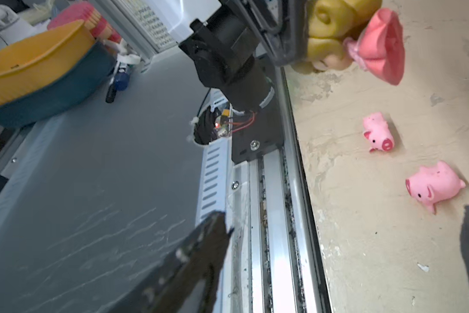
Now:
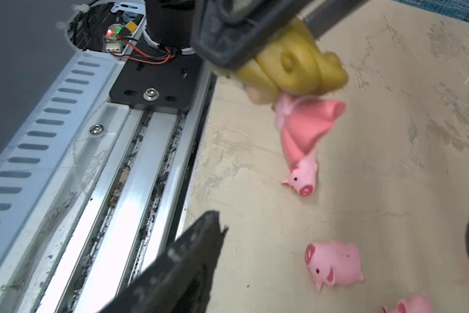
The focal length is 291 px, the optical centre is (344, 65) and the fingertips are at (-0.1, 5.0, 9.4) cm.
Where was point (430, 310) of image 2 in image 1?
out of view
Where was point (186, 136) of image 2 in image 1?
[290, 159]
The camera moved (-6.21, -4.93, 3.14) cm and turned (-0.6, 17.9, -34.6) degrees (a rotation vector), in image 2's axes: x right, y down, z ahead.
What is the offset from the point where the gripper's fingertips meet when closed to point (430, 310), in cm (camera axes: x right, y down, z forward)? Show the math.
Match in image 1: out of view, so can't triangulate
Estimated depth ≈ 23.7 cm
Right of the camera ≈ 7.0 cm
Down from the camera ≈ 18.8 cm
From the fingertips = (right, down, depth) - fingertips = (7.0, 18.8, 23.7) - (-0.1, 5.0, 9.4) = (7.1, 13.8, 14.3) cm
Would the fingertips close on that exact spot? no
